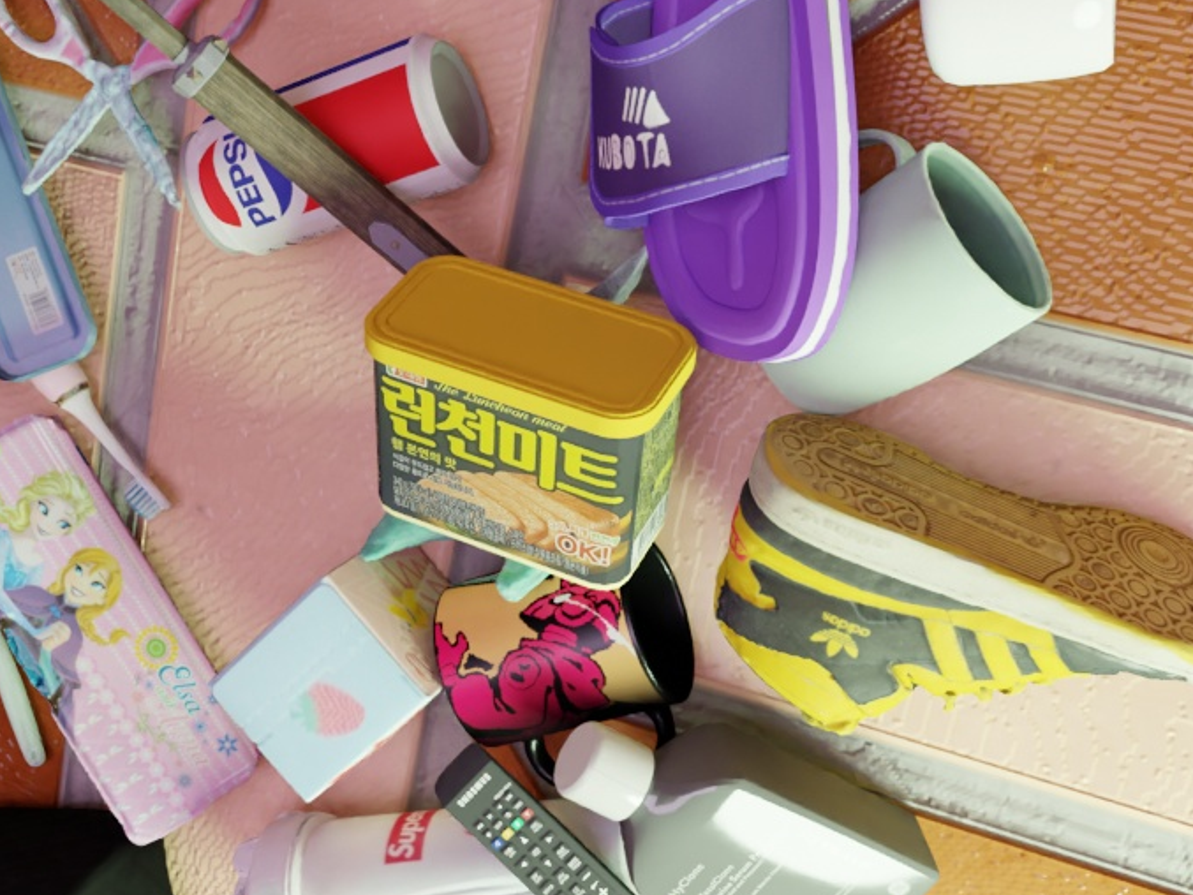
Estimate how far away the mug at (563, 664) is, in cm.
76.7
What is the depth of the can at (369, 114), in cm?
75.1
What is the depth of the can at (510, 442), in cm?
69.8
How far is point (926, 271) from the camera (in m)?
0.638
